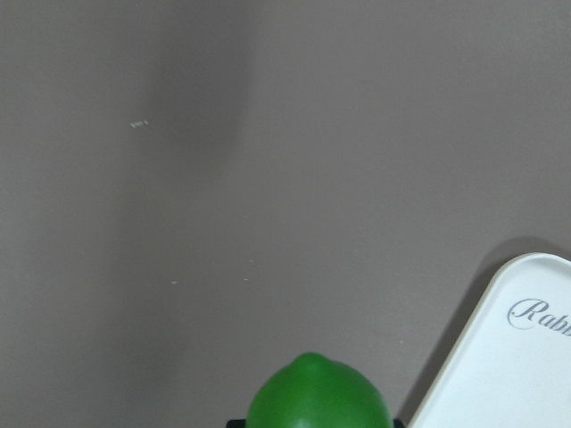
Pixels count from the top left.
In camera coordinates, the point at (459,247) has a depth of 30.6 cm.
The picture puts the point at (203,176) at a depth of 29.4 cm.
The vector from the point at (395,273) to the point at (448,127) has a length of 11.1 cm.
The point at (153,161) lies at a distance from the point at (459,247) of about 23.0 cm.
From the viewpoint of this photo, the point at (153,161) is 29.2 cm away.
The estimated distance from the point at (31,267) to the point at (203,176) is 14.7 cm.
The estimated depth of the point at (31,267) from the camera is 30.7 cm.
